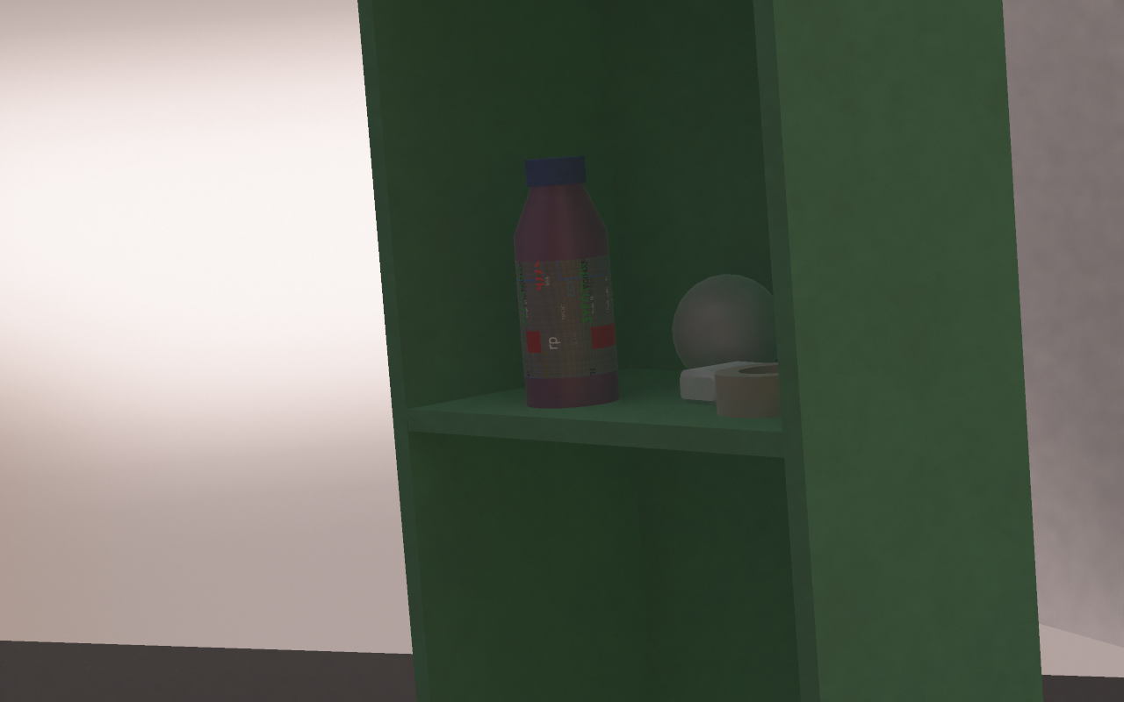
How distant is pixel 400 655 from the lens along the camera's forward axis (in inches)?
265.30

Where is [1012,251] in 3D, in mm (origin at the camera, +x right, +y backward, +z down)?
(213, -1184, -47)

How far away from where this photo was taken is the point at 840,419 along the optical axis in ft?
3.61

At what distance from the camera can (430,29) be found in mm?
1285

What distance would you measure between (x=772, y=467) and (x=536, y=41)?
0.26 metres

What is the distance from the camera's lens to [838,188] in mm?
1097

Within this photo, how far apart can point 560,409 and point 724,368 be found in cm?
8.5

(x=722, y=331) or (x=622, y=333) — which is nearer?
(x=722, y=331)

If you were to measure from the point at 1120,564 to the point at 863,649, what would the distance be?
5.22m

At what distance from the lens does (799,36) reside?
107.7cm

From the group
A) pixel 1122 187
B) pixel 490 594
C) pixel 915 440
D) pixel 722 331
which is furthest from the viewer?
pixel 1122 187

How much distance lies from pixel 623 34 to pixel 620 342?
169 millimetres

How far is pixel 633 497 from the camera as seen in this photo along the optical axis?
54.87 inches

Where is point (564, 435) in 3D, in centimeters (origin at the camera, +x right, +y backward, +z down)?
(0.1, -119.6, 4.1)

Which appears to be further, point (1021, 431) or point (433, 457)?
point (433, 457)

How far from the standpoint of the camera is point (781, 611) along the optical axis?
1326mm

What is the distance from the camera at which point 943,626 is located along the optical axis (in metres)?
1.16
